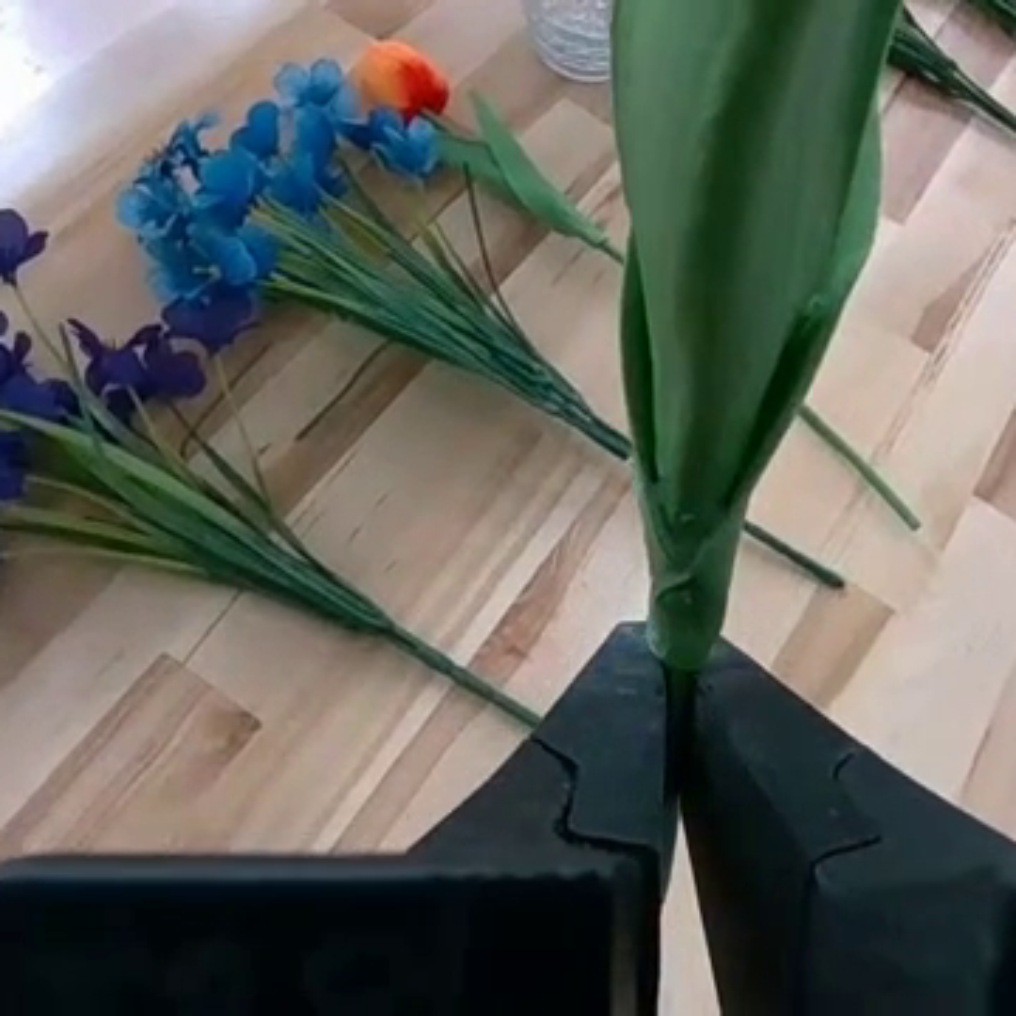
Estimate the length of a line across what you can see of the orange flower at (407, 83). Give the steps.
Actual size ≈ 4.3 cm
Opposite edges: (360, 60), (445, 103)
Apparent size = √((445 - 360)² + (103 - 60)²) = 95 px
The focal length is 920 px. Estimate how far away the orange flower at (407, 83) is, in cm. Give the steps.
Distance = focal length × actual size / apparent size = 920 × 4.3 / 95 = 41.6 cm
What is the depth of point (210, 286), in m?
0.321
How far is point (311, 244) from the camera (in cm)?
34.3
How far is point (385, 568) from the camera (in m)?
0.340
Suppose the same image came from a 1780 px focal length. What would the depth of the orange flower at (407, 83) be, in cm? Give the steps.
Distance = focal length × actual size / apparent size = 1780 × 4.3 / 95 = 80.6 cm
